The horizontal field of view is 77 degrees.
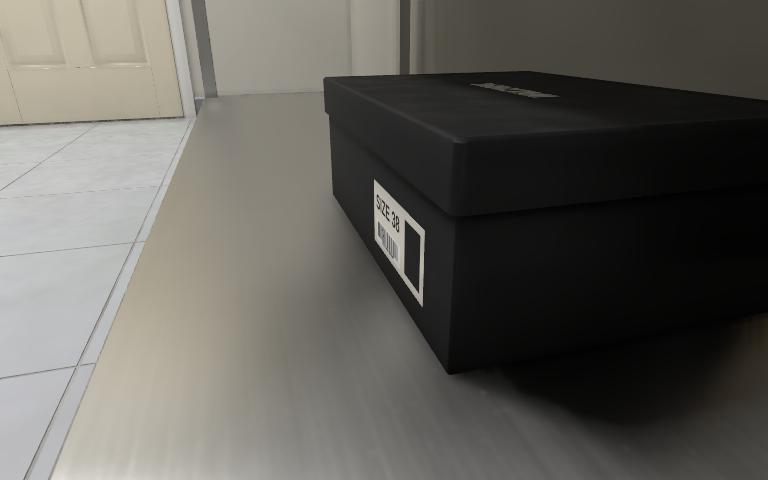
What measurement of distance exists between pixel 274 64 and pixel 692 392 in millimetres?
2424

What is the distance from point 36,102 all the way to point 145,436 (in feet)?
8.243

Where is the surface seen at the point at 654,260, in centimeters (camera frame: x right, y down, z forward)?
(15.3, 1.2, 27.6)

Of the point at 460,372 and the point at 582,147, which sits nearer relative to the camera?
the point at 582,147

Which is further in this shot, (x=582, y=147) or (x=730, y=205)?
(x=730, y=205)

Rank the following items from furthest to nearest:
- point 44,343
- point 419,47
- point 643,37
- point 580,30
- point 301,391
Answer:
point 419,47, point 580,30, point 643,37, point 44,343, point 301,391

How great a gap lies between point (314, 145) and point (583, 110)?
58.1cm

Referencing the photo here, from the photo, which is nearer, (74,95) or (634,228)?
(634,228)

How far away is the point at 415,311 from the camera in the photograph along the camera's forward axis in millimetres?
309

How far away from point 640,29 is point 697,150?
57.1 cm

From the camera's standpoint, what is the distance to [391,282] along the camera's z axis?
0.357 m

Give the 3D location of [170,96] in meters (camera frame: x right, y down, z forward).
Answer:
(-1.011, -0.680, 2.305)

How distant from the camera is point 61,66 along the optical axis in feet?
7.034

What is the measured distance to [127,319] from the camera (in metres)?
0.321

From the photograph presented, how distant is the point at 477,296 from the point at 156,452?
6.58 inches

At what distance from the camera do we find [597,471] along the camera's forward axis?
0.681ft

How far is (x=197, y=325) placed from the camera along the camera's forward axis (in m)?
0.313

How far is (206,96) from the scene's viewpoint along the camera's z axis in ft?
4.697

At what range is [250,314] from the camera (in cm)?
32.5

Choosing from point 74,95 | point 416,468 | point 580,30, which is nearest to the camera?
point 416,468

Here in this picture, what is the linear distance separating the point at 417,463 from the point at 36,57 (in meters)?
2.589

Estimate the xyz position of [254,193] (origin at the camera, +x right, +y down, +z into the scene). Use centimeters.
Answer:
(-15.2, -5.5, 57.2)

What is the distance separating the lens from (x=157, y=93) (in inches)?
89.96
